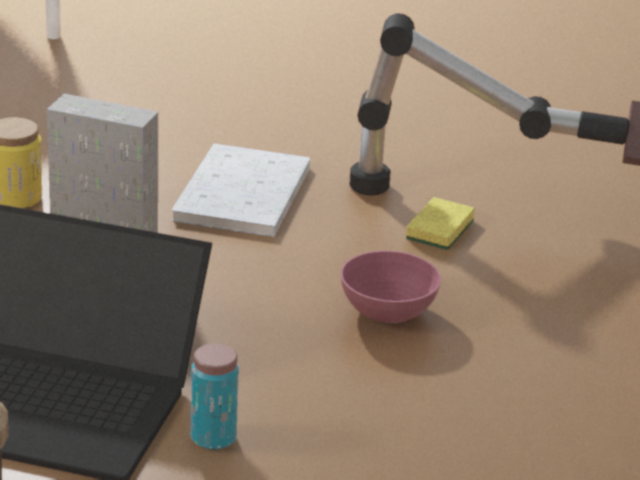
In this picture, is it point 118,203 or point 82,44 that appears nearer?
point 118,203

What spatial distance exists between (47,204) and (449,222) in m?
0.646

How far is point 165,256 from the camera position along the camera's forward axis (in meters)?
2.530

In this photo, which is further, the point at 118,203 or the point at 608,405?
the point at 118,203

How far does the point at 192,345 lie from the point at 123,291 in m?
0.123

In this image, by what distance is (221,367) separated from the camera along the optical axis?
2.337 meters

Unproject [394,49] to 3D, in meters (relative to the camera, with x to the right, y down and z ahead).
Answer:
(0.118, -0.302, 2.910)

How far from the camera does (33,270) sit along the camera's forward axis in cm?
256.4

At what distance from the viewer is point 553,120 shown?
2.958 m

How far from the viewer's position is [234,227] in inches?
114.70

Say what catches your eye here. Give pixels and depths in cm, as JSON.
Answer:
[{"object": "laptop", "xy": [92, 338], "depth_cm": 253.6}, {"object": "jar", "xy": [214, 396], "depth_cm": 235.4}]

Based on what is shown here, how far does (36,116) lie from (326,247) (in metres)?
0.663

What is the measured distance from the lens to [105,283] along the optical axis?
2542mm

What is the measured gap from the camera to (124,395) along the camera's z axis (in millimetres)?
2477

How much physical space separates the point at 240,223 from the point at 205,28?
816 millimetres

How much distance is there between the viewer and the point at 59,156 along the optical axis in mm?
2800

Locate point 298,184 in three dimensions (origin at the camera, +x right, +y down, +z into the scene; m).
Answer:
(-0.036, -0.092, 3.035)

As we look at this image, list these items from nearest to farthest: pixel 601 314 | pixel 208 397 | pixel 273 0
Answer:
pixel 208 397
pixel 601 314
pixel 273 0
